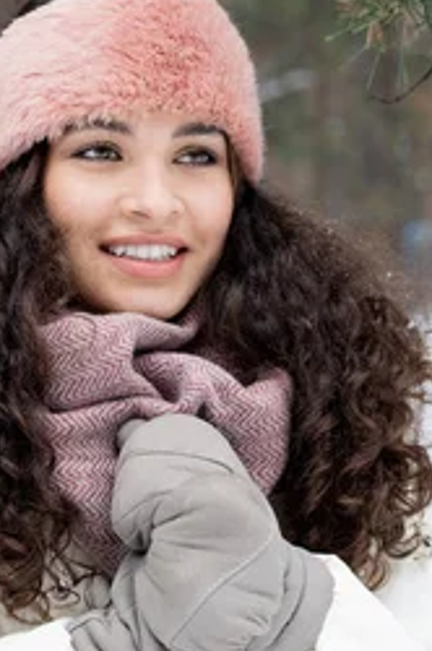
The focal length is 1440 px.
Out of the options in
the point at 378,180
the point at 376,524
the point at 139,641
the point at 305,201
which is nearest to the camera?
the point at 139,641

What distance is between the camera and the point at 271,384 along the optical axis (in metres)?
1.75

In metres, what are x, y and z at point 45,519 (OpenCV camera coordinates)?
(-0.19, 0.21, 1.60)

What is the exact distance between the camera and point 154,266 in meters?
1.77

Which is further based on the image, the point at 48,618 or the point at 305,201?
the point at 305,201

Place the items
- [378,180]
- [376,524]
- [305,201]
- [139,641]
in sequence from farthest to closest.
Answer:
[378,180] → [305,201] → [376,524] → [139,641]

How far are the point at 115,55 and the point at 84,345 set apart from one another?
353 mm

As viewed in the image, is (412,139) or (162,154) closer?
(162,154)

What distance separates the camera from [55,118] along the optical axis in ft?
5.64

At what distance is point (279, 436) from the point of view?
1715 mm

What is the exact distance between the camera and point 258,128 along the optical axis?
6.23ft

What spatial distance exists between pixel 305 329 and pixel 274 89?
29.5 ft

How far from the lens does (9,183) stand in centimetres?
180

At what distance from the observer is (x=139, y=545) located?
1.53 m

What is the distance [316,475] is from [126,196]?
404mm

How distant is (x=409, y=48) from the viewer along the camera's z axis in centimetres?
190

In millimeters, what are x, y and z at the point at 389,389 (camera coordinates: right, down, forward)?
(218, 79, 1849)

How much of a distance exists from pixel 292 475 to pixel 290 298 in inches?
8.9

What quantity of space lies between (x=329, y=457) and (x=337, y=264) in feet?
1.03

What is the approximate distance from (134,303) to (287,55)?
9.21 m

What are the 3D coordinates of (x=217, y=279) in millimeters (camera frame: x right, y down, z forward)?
(2, -60, 1892)

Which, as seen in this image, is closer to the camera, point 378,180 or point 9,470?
point 9,470

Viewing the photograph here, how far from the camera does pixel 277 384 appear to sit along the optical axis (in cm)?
175
